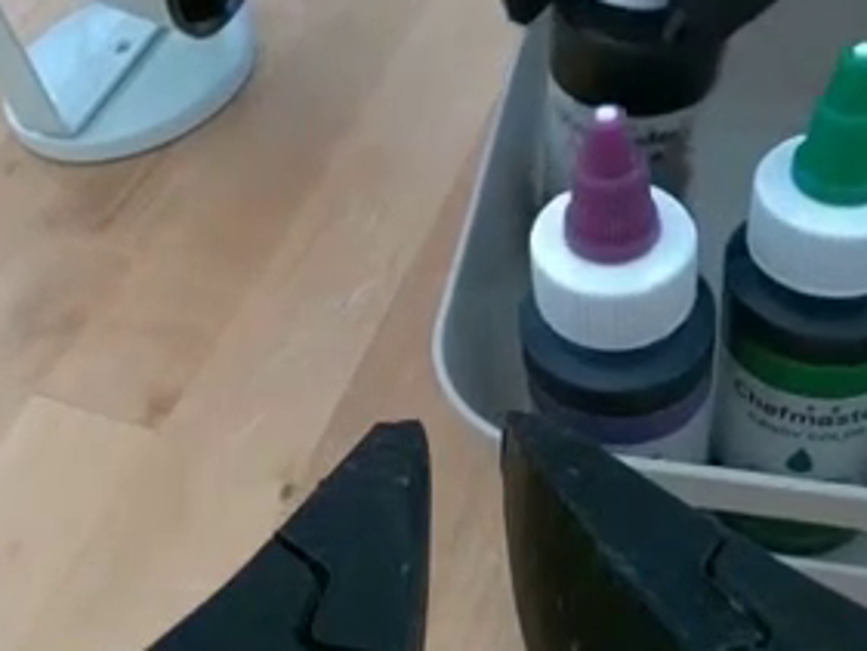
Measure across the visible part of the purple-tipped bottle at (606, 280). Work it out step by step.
True size ≈ 3.0 cm
Endpoints: (532, 275), (707, 288)
Size in pixels = √((707 - 532)² + (288 - 275)²) = 175 px
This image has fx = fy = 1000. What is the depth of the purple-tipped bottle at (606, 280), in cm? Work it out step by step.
Distance = focal length × true size / size in pixels = 1000 × 3.0 / 175 = 17.1 cm
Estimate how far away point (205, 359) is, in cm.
29.9
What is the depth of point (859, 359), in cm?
16.3
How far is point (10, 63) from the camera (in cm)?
34.4
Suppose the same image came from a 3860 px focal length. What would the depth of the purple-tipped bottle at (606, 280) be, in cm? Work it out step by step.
Distance = focal length × true size / size in pixels = 3860 × 3.0 / 175 = 66.2 cm
